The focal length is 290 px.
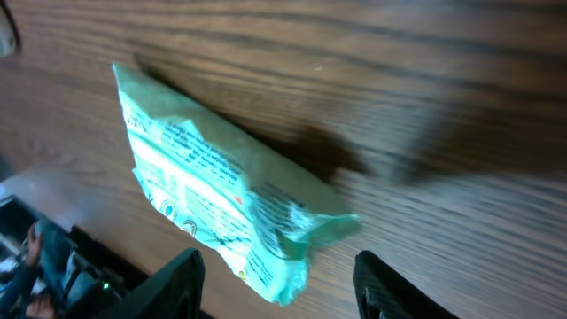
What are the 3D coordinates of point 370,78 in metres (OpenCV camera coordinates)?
(0.027, -0.024, 0.087)

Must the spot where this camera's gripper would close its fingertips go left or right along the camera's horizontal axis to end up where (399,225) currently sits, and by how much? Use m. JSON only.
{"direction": "right", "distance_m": 0.047}

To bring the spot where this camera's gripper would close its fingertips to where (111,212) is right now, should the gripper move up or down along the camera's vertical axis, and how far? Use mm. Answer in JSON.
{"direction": "down", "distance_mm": 24}

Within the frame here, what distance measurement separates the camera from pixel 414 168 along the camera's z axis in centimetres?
9.6

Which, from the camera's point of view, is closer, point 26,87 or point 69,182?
point 26,87

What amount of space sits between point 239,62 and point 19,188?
66.0 cm

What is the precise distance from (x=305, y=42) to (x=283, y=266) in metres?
0.08

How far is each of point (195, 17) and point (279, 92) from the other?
0.04 meters

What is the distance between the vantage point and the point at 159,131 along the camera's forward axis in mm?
122

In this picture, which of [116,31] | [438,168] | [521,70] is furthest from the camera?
[116,31]

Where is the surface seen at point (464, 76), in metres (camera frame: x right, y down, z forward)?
(0.048, -0.021, 0.074)

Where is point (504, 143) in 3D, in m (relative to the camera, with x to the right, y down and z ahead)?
(0.061, -0.004, 0.078)

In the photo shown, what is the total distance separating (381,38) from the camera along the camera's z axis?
0.259 ft

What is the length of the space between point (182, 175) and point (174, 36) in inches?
2.33

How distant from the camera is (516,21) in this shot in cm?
6.3

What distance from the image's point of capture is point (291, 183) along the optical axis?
10.7 centimetres

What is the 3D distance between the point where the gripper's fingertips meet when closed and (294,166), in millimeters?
39

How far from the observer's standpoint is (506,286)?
0.10 m

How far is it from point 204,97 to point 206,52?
2.2 centimetres

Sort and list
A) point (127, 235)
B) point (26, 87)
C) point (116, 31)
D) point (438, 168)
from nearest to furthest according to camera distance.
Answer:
point (438, 168), point (116, 31), point (26, 87), point (127, 235)

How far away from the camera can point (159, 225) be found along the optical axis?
0.26 meters

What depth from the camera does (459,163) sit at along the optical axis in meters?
0.09

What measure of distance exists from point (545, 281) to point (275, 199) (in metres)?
0.09

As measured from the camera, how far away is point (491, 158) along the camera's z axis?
0.268 feet

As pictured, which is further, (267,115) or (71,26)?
(71,26)

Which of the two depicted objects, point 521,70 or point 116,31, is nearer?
point 521,70

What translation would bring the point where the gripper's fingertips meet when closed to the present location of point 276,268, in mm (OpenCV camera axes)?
(-1, 8, 18)
